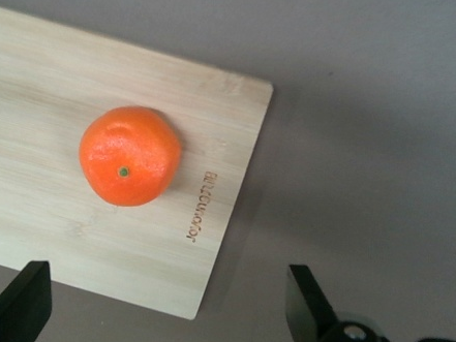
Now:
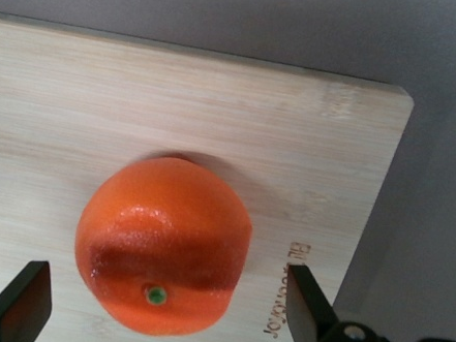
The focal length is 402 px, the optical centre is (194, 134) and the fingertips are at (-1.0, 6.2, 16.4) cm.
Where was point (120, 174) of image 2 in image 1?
[109, 112]
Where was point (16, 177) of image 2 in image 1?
[40, 117]
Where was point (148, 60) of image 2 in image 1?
[131, 52]
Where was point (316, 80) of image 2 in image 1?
[222, 71]
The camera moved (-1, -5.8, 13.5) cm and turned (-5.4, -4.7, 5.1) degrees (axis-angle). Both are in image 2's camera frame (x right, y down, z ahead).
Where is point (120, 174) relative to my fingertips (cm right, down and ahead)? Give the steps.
Match in image 1: (109, 112)
Lens distortion: small
With the camera's turn undone = (109, 112) rotated by (5.4, 4.7, -5.1) degrees = (139, 80)
Parallax in y = 80 - 174 = -94 px
Pixels from centre = 80 - 134 = -54 px
Depth = (focal length * move down - pixels from centre * move ahead) / parallax = (402 * (-5.8) - (-54) * 13.5) / (-94) = (-2331.6 - (-729)) / (-94) = -1602.6 / (-94) = 17.0 cm
Right of the camera = (x - centre x) * depth / focal length = (120 - 194) * 17.0 / 402 = -3.1 cm
Down from the camera = (y - centre y) * depth / focal length = (174 - 134) * 17.0 / 402 = 1.7 cm
Offset = (right, down, depth) - fingertips = (-3.1, 1.7, 17.0) - (-1.0, 6.2, 16.4) = (-2.1, -4.5, 0.6) cm
Between the fingers? no
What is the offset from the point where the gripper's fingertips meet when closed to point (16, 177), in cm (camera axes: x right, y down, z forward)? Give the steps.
Match in image 1: (40, 117)
Lens distortion: small
With the camera's turn undone = (40, 117) rotated by (5.4, 4.7, -5.1) degrees = (73, 92)
Parallax in y = 92 - 177 = -85 px
Pixels from centre = 92 - 134 = -42 px
Depth = (focal length * move down - pixels from centre * move ahead) / parallax = (402 * (-5.8) - (-42) * 13.5) / (-85) = (-2331.6 - (-567)) / (-85) = -1764.6 / (-85) = 20.8 cm
Right of the camera = (x - centre x) * depth / focal length = (16 - 194) * 20.8 / 402 = -9.2 cm
Down from the camera = (y - centre y) * depth / focal length = (177 - 134) * 20.8 / 402 = 2.2 cm
Offset = (right, down, depth) - fingertips = (-9.2, 2.2, 20.8) - (-1.0, 6.2, 16.4) = (-8.2, -4.0, 4.4) cm
Between the fingers? no
